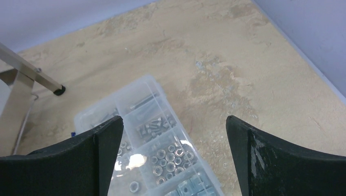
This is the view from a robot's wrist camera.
How far is the rack leg @ (28, 73) displaced sideways from the gripper fingers? 254 millimeters left
Forward distance along the gripper's axis, fingertips to the rack leg @ (28, 73)? 145 millimeters
